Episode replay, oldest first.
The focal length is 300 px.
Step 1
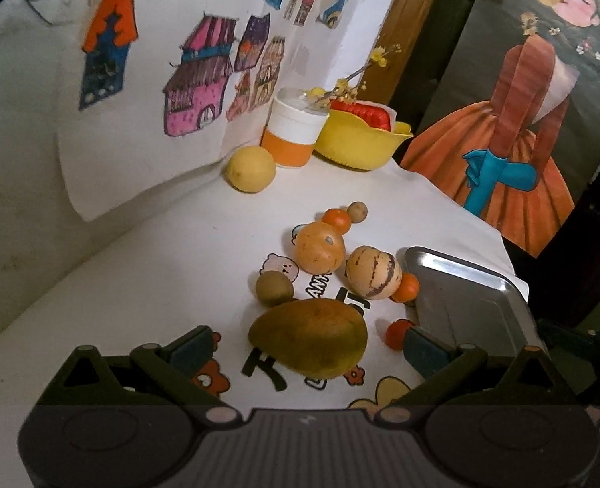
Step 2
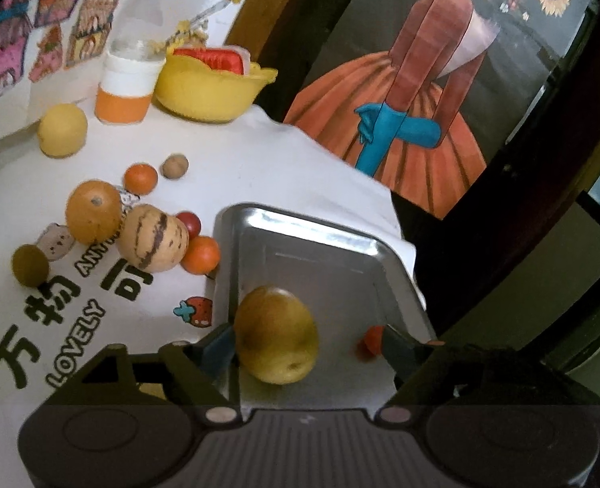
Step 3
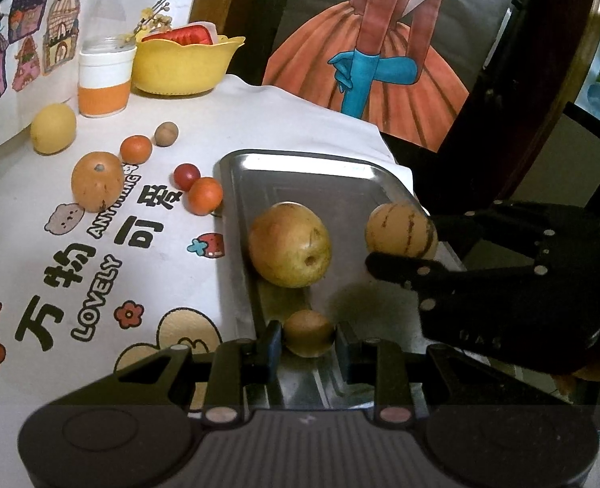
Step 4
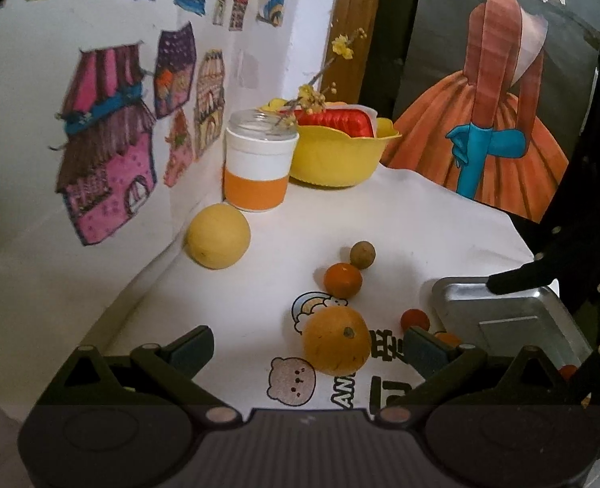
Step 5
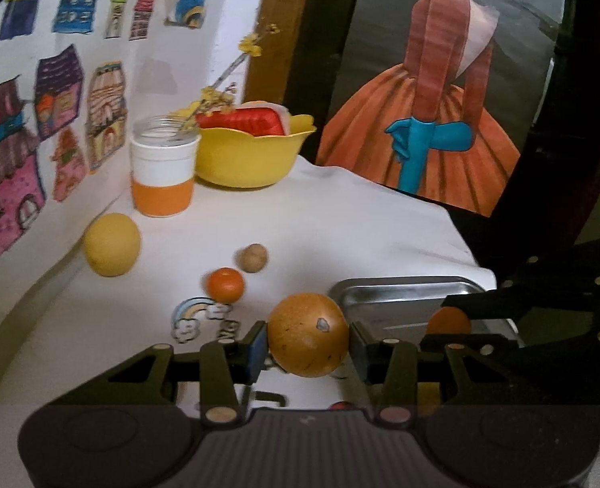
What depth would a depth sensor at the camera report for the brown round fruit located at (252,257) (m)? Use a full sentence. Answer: Measured from the camera, the brown round fruit located at (252,257) is 0.281 m away.
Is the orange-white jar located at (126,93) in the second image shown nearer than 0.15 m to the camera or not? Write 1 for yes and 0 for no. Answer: 0
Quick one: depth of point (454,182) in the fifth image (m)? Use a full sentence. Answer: Seen from the camera, point (454,182) in the fifth image lies at a depth of 0.796 m.
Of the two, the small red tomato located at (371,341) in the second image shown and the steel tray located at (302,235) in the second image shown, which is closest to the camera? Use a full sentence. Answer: Of the small red tomato located at (371,341) in the second image shown and the steel tray located at (302,235) in the second image shown, the camera is closer to the small red tomato.
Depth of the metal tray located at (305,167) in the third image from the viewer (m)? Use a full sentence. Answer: The distance between the lens and the metal tray located at (305,167) in the third image is 0.325 m.
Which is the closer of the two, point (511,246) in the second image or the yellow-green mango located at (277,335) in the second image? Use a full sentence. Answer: Comparing point (511,246) in the second image with the yellow-green mango located at (277,335) in the second image, the nearer to the camera is the yellow-green mango located at (277,335) in the second image.
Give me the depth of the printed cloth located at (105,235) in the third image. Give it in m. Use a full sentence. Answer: The camera is separated from the printed cloth located at (105,235) in the third image by 0.187 m.
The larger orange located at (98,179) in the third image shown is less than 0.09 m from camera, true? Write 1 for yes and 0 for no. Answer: 0
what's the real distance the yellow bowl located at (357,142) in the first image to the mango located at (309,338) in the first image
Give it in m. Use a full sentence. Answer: The yellow bowl located at (357,142) in the first image and the mango located at (309,338) in the first image are 0.376 m apart.
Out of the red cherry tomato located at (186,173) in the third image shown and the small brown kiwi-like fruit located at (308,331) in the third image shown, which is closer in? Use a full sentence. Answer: Weighing the red cherry tomato located at (186,173) in the third image shown against the small brown kiwi-like fruit located at (308,331) in the third image shown for camera distance, the nearer is the small brown kiwi-like fruit.
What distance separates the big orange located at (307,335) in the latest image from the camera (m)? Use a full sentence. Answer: Measured from the camera, the big orange located at (307,335) in the latest image is 0.143 m away.
